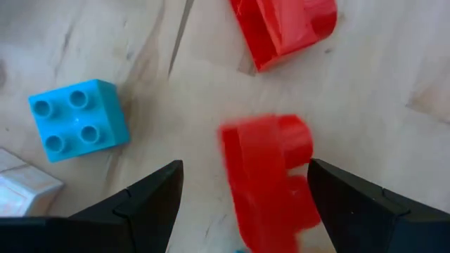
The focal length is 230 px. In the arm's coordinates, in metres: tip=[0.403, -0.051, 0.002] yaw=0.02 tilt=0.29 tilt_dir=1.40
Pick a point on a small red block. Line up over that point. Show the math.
Small red block: at (271, 175)
Spot straight below the gripper: (247, 168)
Error right in the image ≈ 0.007 m
Error up in the image ≈ 0.001 m
Image right, in the arm's axes = (cos(yaw), sin(yaw)) = (cos(0.02), sin(0.02)) = (1.000, 0.020)
Image up, in the arm's axes = (-sin(yaw), cos(yaw)) = (-0.020, 1.000)
Move = error right × image right + error up × image up = 0.007 × (1.000, 0.020) + 0.001 × (-0.020, 1.000) = (0.007, 0.001) m
New position = tip + move = (0.403, -0.051) + (0.007, 0.001) = (0.410, -0.050) m
Distance to move = √(0.007² + 0.001²) = 0.007 m
Lined up before moving (within 0.02 m)? 0.007 < 0.02, so yes
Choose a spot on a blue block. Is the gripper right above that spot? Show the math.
Blue block: at (77, 120)
Spot straight below the gripper: (247, 168)
Error right in the image ≈ -0.078 m
Error up in the image ≈ 0.024 m
Image right, in the arm's axes = (cos(yaw), sin(yaw)) = (cos(0.02), sin(0.02)) = (1.000, 0.020)
Image up, in the arm's axes = (-sin(yaw), cos(yaw)) = (-0.020, 1.000)
Move = error right × image right + error up × image up = -0.078 × (1.000, 0.020) + 0.024 × (-0.020, 1.000) = (-0.078, 0.022) m
New position = tip + move = (0.403, -0.051) + (-0.078, 0.022) = (0.325, -0.029) m
Distance to move = √((-0.078)² + 0.022²) = 0.081 m
Lined up (within 0.02 m)? 0.081 ≥ 0.02, so no
